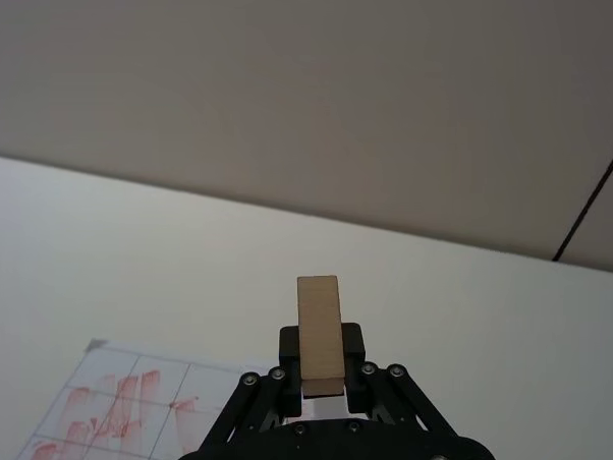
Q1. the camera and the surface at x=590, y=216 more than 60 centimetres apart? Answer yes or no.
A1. No

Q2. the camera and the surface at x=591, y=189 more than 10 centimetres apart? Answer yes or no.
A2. Yes

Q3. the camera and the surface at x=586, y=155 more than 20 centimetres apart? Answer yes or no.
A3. Yes

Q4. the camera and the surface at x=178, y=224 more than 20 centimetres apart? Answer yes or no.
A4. Yes

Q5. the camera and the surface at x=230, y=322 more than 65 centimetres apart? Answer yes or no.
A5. No

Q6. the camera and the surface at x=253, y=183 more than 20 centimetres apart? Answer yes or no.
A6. Yes

